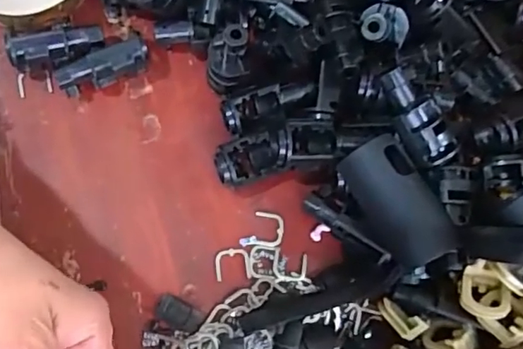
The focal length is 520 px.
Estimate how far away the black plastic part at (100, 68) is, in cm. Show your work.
Edges: (56, 85), (148, 48)
Physical size ≈ 5.7 cm
Size in the image = √((148 − 56)² + (85 − 48)²) = 99 px
Depth = focal length × physical size / size in the image = 520 × 5.7 / 99 = 29.9 cm
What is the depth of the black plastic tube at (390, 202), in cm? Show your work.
Edges: (357, 148), (437, 259)
Physical size ≈ 6.6 cm
Size in the image = √((437 − 357)² + (259 − 148)²) = 137 px
Depth = focal length × physical size / size in the image = 520 × 6.6 / 137 = 25.1 cm
